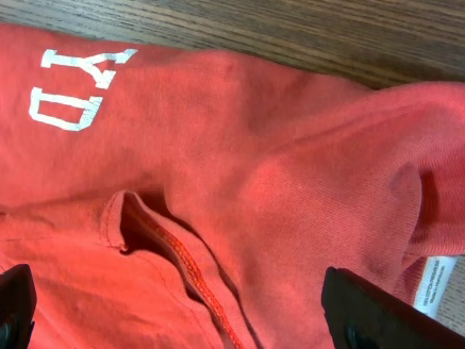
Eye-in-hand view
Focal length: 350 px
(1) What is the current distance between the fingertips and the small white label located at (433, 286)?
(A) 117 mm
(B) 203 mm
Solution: A
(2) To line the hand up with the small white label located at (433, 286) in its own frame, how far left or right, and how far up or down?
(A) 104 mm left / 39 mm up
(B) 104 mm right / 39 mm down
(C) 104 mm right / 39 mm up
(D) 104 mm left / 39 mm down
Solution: B
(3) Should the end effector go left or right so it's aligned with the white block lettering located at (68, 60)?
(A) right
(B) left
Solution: B
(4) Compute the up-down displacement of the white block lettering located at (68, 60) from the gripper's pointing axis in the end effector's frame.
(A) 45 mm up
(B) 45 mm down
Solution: A
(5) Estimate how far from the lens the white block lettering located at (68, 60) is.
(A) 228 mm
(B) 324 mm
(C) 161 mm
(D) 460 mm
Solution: C
